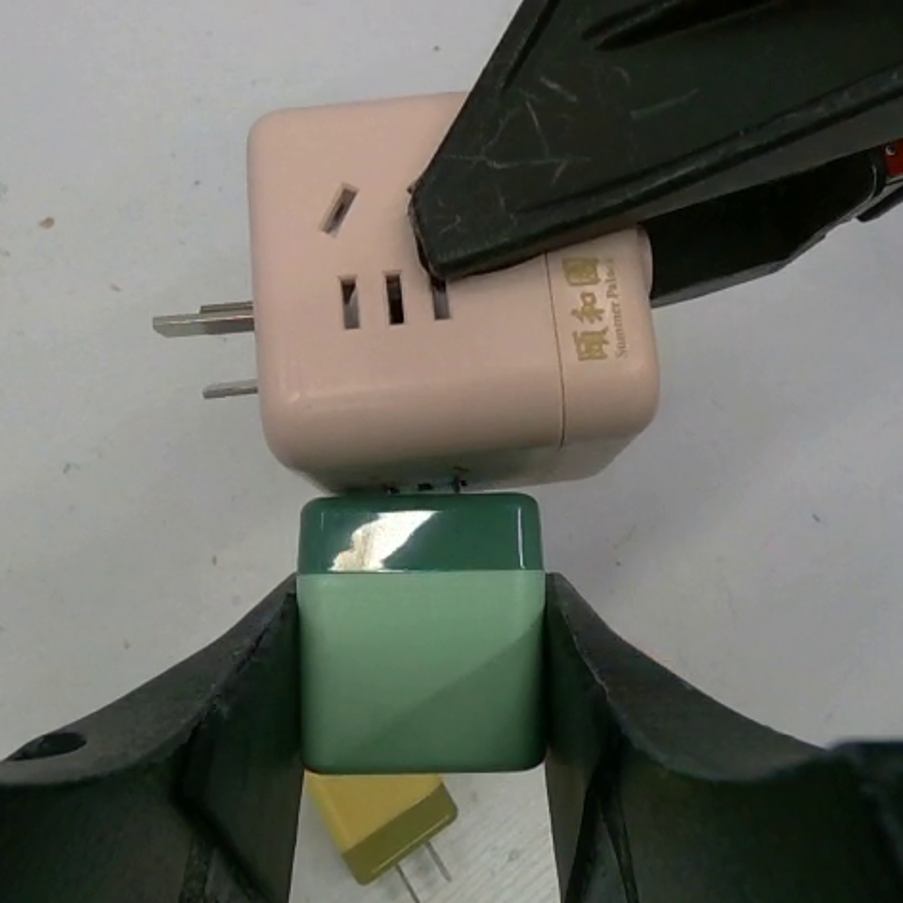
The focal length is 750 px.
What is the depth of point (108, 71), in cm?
38.1
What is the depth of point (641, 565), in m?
0.338
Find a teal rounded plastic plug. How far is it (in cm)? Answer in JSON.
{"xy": [419, 584], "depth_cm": 12.2}
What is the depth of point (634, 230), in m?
0.106
